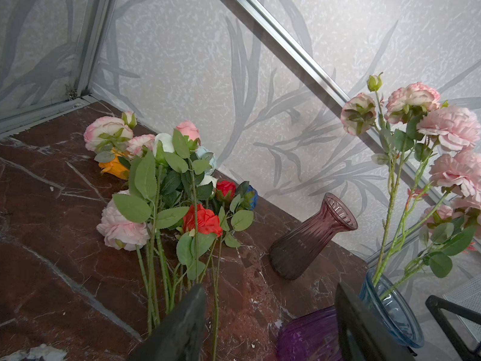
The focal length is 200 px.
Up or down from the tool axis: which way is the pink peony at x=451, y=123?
It's up in the gripper's frame.
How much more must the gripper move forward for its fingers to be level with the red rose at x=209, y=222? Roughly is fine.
Around 0.25 metres to go.
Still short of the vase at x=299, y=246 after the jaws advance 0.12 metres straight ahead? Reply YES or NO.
YES
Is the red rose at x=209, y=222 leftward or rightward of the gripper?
Left for the red rose at x=209, y=222.
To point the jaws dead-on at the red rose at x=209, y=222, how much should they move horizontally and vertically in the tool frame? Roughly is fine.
It's 0.11 metres left and 0.15 metres down.
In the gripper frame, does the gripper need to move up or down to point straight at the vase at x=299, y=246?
The gripper should go down.
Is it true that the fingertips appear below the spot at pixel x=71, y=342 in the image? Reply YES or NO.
NO.
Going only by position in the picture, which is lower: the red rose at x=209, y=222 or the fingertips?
In the picture, the fingertips appear lower than the red rose at x=209, y=222.
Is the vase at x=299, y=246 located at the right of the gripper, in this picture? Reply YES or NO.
YES
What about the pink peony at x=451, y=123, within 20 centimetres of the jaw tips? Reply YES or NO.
NO
